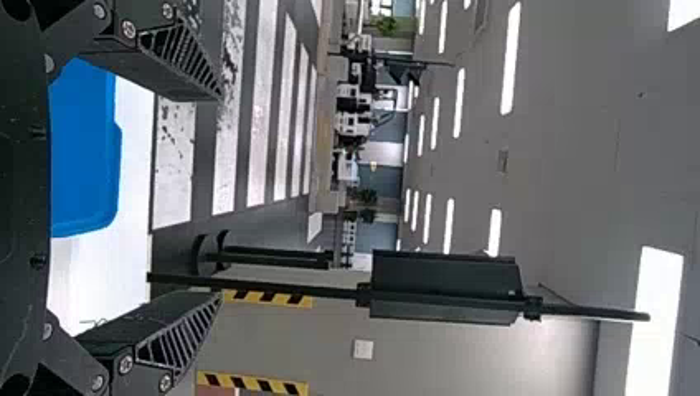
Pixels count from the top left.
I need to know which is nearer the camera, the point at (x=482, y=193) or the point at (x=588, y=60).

point at (x=588, y=60)

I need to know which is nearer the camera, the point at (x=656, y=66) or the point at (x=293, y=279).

point at (x=656, y=66)

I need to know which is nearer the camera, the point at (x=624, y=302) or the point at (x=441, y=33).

point at (x=624, y=302)

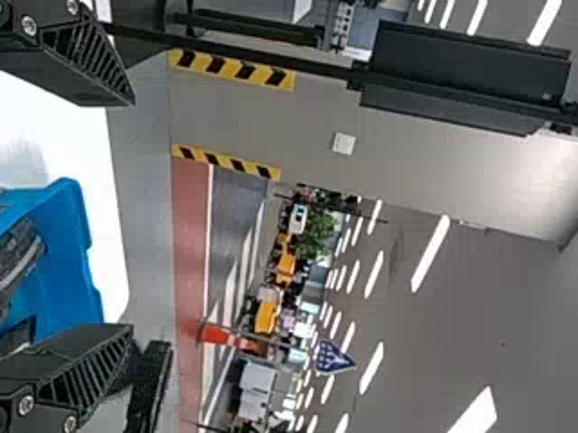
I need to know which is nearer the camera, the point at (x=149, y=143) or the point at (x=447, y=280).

point at (x=149, y=143)

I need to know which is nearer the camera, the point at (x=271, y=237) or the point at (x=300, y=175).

point at (x=300, y=175)

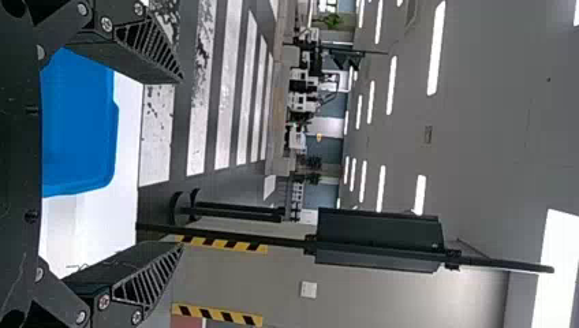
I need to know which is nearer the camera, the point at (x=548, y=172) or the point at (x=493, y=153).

point at (x=548, y=172)

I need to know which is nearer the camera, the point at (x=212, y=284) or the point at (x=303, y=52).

point at (x=212, y=284)

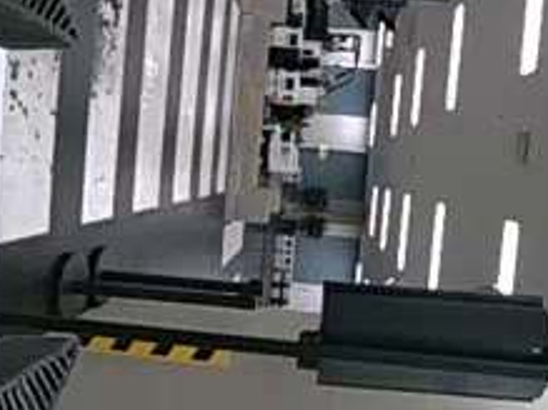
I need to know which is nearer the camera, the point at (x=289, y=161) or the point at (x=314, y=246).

point at (x=289, y=161)

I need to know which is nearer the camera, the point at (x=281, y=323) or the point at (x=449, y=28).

point at (x=281, y=323)

